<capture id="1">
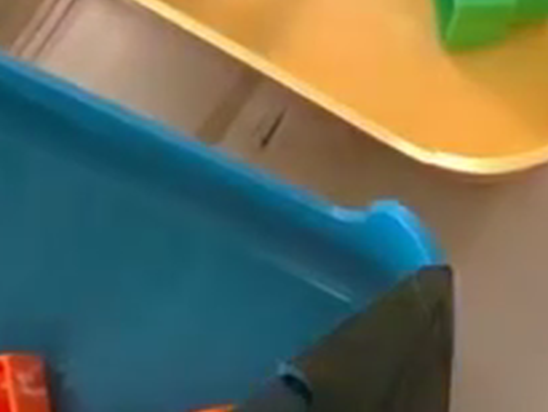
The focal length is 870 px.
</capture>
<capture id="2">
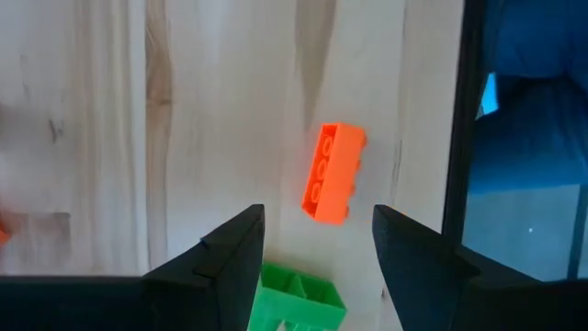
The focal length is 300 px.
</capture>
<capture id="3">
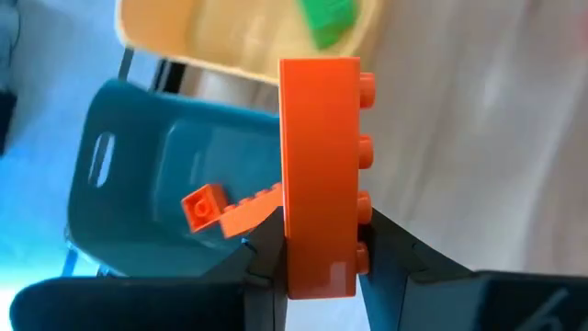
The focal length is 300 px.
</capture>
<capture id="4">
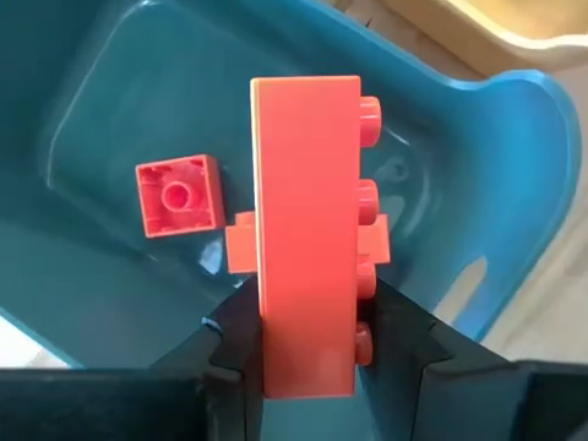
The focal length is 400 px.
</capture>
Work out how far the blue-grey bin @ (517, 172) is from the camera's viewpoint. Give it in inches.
5.0 inches
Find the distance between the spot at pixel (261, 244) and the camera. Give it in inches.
3.1 inches
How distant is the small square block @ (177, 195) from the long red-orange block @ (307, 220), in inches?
4.3 inches
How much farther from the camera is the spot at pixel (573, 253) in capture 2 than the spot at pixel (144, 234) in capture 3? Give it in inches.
29.7 inches
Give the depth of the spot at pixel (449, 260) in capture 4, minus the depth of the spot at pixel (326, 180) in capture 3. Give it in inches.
2.7 inches
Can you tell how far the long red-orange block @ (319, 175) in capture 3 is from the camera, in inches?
3.2 inches
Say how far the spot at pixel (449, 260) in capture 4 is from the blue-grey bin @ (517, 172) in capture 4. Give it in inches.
1.5 inches
